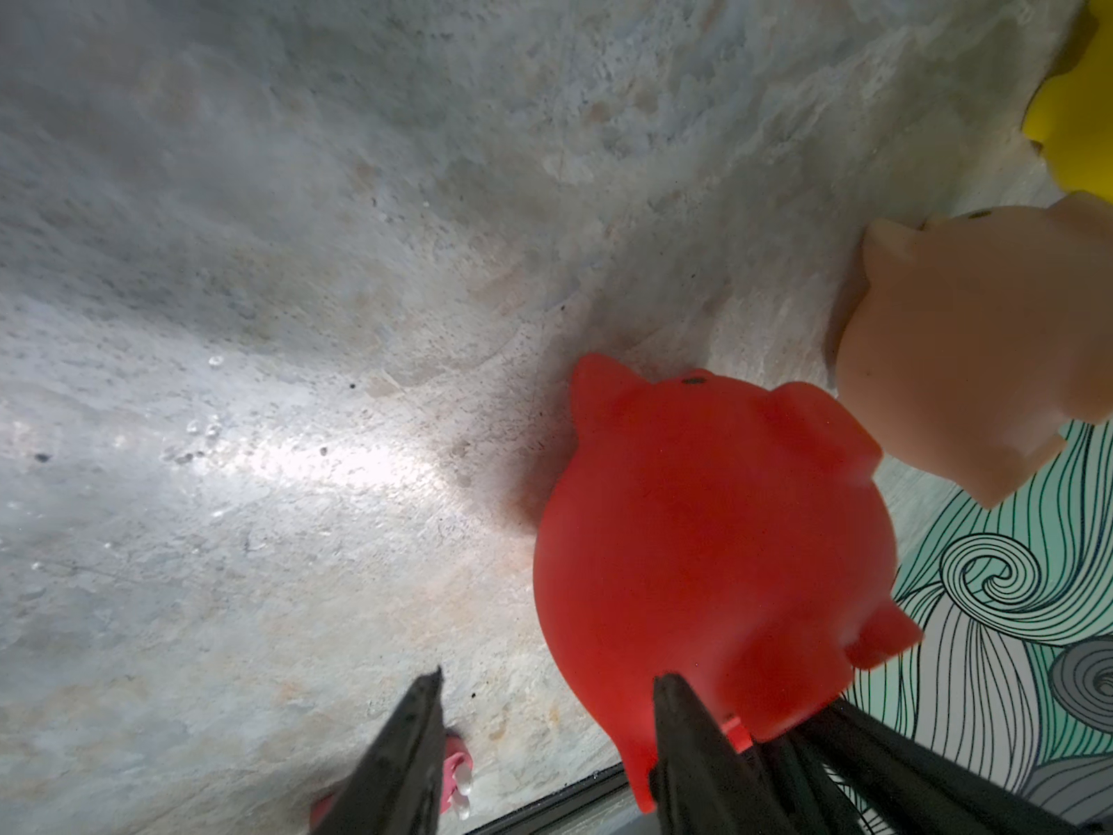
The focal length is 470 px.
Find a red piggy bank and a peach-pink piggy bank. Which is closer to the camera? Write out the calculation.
Red piggy bank: pixel (716, 552), depth ≈ 12.0 cm
Peach-pink piggy bank: pixel (1004, 335), depth ≈ 18.3 cm
Depths: 12.0 < 18.3
Closer: red piggy bank
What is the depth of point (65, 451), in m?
0.10
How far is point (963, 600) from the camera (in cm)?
67.1
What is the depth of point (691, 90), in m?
0.14
